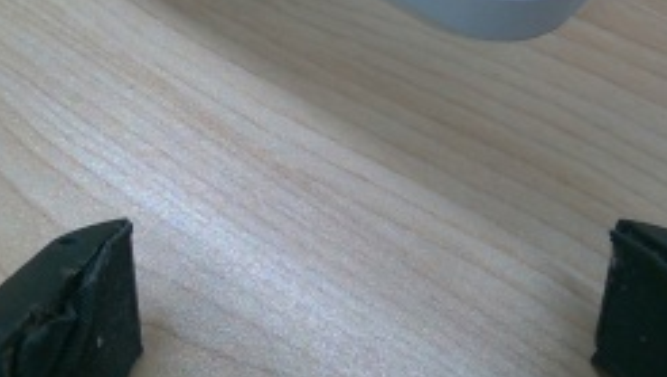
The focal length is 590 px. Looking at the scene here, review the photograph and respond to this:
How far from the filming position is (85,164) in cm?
11.7

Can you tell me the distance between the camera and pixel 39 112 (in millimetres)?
124

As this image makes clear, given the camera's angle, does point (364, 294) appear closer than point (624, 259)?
No

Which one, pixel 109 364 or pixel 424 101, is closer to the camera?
pixel 109 364

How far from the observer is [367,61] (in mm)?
133

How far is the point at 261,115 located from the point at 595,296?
0.240 ft

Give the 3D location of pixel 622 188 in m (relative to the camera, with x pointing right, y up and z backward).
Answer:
(0.057, 0.000, -0.117)

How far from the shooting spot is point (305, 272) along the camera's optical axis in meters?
0.106

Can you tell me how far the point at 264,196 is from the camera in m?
0.114

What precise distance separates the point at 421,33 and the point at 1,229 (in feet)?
0.320

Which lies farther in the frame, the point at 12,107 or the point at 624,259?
the point at 12,107

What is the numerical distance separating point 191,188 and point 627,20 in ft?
0.355

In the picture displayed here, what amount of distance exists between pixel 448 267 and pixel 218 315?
4.2cm

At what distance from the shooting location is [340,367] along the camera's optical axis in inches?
3.82

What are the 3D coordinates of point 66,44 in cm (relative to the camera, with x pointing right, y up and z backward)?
(-6.1, 3.3, -13.4)

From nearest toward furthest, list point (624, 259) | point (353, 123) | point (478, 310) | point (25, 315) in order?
1. point (25, 315)
2. point (624, 259)
3. point (478, 310)
4. point (353, 123)

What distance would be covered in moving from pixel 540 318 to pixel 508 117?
0.044m

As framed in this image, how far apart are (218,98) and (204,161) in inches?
0.63

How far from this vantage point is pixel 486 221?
11.2 cm

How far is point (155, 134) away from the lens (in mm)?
121

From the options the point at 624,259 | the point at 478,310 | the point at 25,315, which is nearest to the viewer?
the point at 25,315

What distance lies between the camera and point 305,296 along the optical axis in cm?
10.3

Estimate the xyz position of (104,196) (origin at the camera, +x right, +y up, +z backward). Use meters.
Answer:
(-0.044, -0.002, -0.113)
